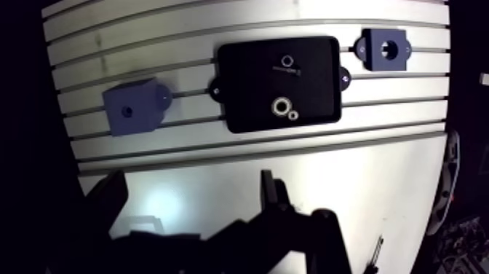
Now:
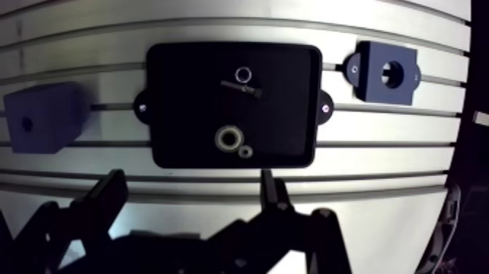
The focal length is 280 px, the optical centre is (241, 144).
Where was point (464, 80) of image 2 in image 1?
[448, 47]
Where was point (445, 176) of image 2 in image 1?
[444, 123]
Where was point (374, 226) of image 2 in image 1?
[392, 166]
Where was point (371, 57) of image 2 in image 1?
[372, 39]
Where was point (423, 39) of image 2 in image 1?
[411, 21]
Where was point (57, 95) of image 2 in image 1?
[150, 88]
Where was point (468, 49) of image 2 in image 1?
[448, 23]
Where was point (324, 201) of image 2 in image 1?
[352, 147]
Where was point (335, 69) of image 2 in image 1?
[349, 50]
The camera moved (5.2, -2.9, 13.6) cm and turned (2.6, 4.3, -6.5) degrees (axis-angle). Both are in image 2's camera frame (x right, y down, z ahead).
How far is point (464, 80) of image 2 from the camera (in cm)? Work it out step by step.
Same point in image 1: (448, 47)
Lens distortion: too large to triangulate
Depth ≈ 32.7 cm
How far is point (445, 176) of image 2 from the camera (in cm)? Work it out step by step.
Same point in image 1: (444, 123)
Lens distortion: too large to triangulate
Depth ≈ 38.3 cm
